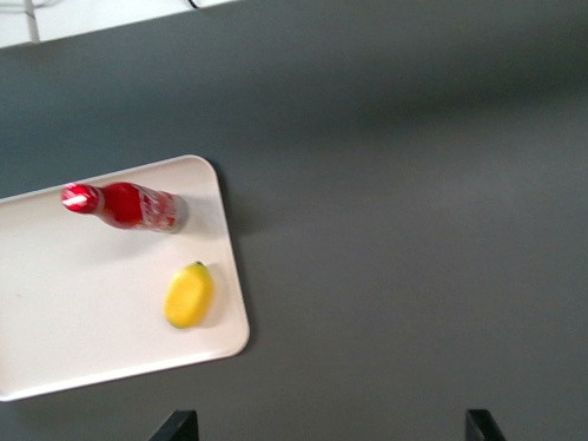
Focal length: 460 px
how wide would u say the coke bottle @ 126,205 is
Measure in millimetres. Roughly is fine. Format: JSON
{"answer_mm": 46}
